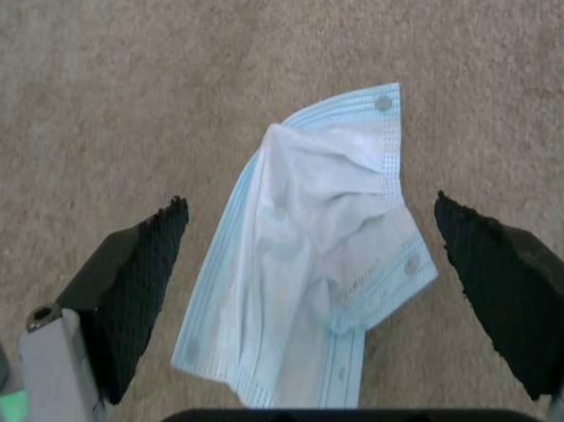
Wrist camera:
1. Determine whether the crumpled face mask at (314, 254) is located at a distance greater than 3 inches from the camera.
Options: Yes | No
Yes
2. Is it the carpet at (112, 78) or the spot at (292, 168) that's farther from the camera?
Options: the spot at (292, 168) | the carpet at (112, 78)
the carpet at (112, 78)
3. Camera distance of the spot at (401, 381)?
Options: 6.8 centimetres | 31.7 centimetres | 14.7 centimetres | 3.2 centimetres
14.7 centimetres
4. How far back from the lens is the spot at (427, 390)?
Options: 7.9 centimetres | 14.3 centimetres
14.3 centimetres
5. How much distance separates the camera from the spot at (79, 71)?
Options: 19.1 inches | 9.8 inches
9.8 inches
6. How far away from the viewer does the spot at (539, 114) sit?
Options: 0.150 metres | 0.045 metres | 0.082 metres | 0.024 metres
0.150 metres
